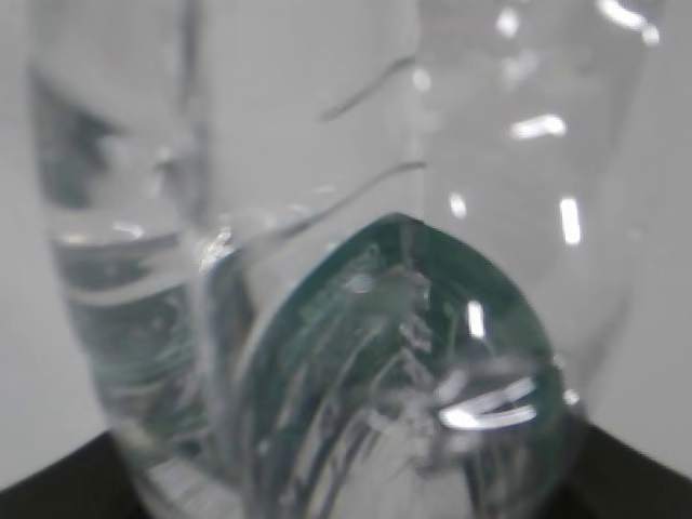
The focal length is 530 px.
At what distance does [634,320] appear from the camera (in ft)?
0.912

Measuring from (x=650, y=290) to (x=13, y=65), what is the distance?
36.5 centimetres

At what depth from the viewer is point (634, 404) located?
27.1 centimetres

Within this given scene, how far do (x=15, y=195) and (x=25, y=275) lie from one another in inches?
1.88

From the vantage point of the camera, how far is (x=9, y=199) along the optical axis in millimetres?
302

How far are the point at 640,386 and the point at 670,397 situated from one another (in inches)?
0.55

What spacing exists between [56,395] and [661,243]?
371 mm

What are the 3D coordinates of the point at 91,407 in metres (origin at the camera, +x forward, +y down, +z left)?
(0.375, 0.117, 0.180)

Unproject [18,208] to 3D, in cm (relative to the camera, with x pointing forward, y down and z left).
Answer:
(30.9, -1.8, 19.0)

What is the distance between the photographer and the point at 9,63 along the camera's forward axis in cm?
29.5

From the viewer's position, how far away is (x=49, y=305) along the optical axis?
33.4cm

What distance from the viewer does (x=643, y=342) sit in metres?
0.275

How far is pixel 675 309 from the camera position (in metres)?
0.272

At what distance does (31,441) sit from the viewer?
12.96 inches

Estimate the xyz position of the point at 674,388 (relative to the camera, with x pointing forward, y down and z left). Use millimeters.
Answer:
(266, 74, -162)

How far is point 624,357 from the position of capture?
0.907ft

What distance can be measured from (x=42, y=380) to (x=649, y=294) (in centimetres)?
35.7

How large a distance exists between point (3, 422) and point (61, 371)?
45 mm
